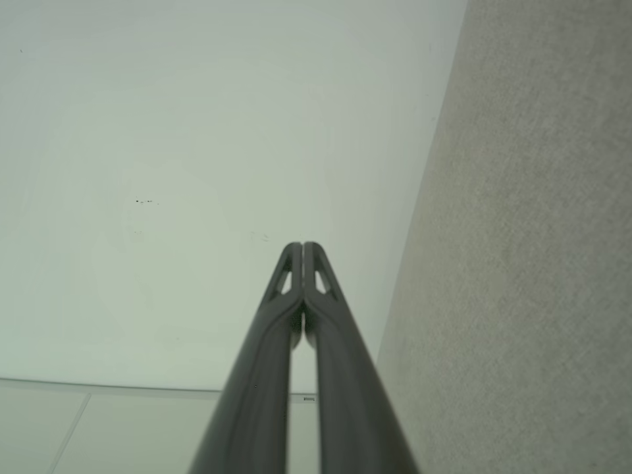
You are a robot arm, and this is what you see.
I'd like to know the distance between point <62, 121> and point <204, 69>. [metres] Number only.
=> 0.244
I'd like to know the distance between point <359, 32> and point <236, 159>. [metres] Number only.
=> 0.247
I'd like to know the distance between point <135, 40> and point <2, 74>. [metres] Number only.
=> 0.216
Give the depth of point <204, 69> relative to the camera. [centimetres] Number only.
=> 42.9
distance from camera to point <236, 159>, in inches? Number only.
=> 19.1
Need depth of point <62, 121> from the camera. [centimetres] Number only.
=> 46.4
